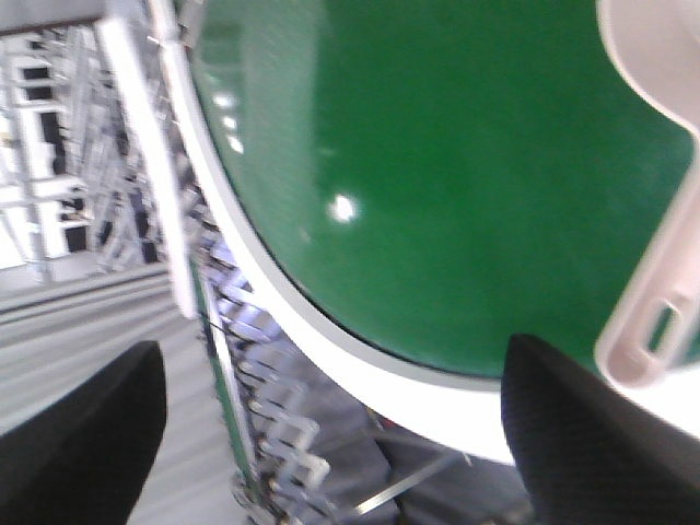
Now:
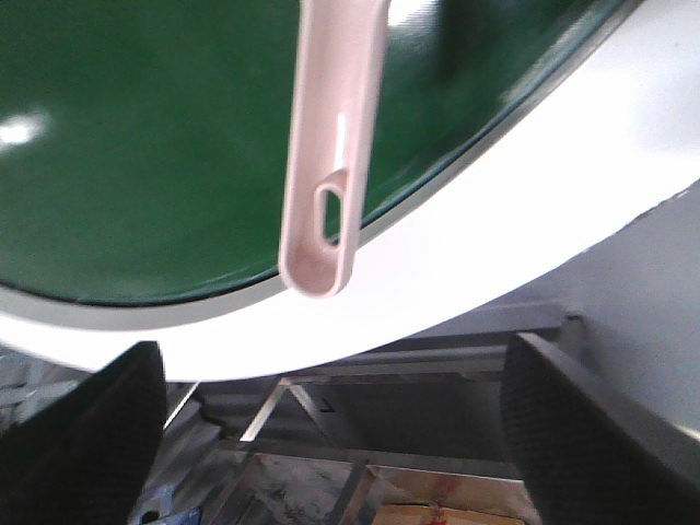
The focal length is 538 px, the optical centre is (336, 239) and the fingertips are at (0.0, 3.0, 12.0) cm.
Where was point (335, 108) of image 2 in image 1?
[694, 252]
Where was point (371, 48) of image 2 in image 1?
out of view
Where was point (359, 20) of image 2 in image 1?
out of view
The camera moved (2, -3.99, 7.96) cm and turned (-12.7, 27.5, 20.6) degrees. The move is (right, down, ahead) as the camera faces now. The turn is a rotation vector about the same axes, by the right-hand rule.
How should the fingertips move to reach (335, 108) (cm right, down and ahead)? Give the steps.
In image 1: (694, 252)
Lens distortion: small, but the point shifts too little to triangulate reliably
Estimated depth ≈ 20.3 cm
Right of the camera = (x − centre x) × depth ÷ focal length = (335 − 336) × 20.3 ÷ 538 = 0.0 cm
Down from the camera = (y − centre y) × depth ÷ focal length = (108 − 239) × 20.3 ÷ 538 = -4.9 cm
Offset = (right, down, depth) − fingertips = (0.0, -4.9, 20.3) − (0.0, 3.0, 12.0) = (0.0, -7.9, 8.3) cm
If I closed now, would that point be between the fingertips? no
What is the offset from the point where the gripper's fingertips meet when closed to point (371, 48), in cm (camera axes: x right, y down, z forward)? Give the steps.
In image 1: out of view, so can't triangulate
Estimated depth ≈ 18.7 cm
Right of the camera = (x − centre x) × depth ÷ focal length = (371 − 336) × 18.7 ÷ 538 = 1.2 cm
Down from the camera = (y − centre y) × depth ÷ focal length = (48 − 239) × 18.7 ÷ 538 = -6.6 cm
Offset = (right, down, depth) − fingertips = (1.2, -6.6, 18.7) − (0.0, 3.0, 12.0) = (1.2, -9.6, 6.7) cm
If I closed now, would that point be between the fingertips? no
